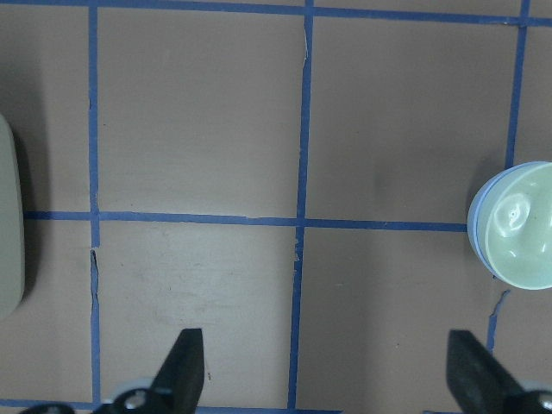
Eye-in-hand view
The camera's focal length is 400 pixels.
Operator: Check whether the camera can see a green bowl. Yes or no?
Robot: Yes.
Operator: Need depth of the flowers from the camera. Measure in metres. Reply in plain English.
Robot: I can't tell, because I don't see any flowers.
